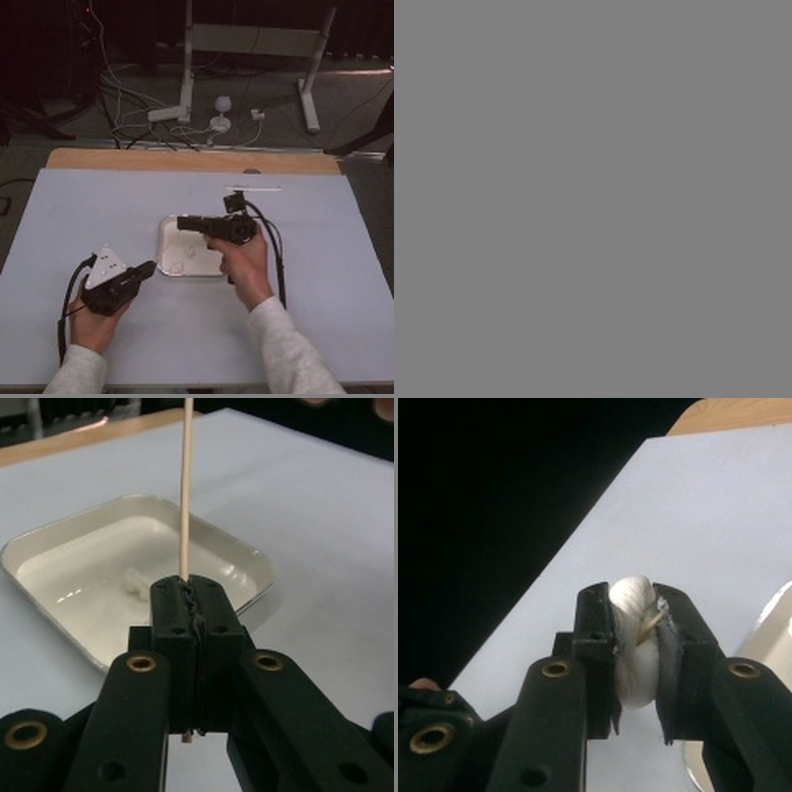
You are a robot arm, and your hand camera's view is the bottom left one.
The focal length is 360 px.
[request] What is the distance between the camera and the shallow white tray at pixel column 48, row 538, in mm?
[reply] About 259 mm.
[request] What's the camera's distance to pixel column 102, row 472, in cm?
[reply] About 37.5 cm.
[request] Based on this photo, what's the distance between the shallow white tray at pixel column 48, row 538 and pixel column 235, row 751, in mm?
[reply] About 230 mm.
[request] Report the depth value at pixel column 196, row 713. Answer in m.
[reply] About 0.084 m.
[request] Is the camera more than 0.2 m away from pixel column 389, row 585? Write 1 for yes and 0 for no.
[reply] 1
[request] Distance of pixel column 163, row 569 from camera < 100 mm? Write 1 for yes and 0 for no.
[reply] 0
